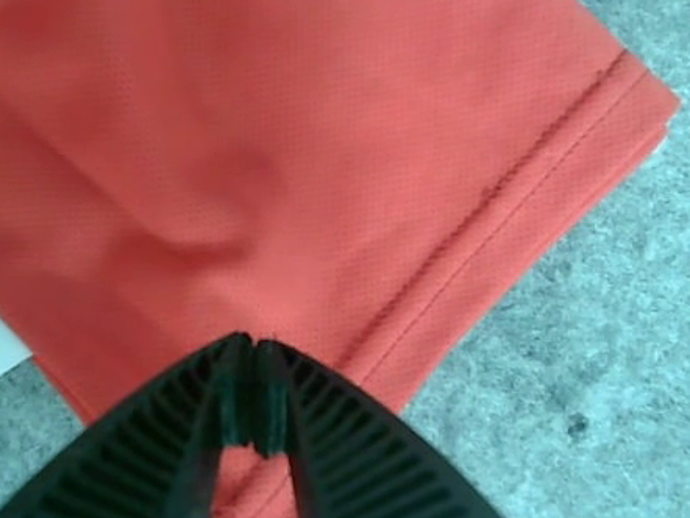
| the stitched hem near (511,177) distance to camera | 6in |
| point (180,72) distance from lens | 6in |
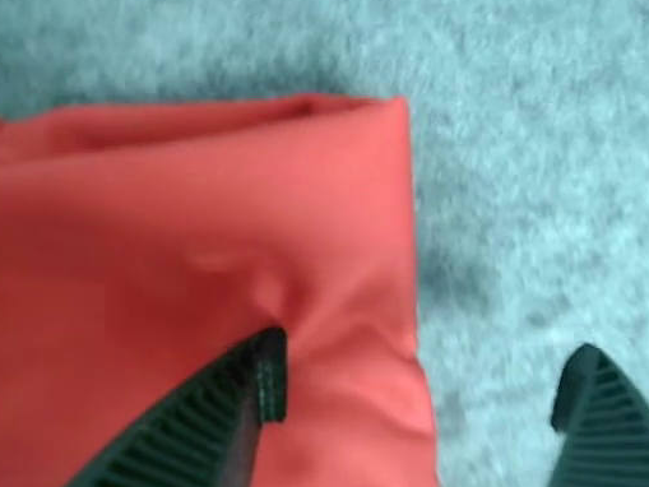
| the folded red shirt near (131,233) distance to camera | 5in |
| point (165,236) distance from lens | 5in |
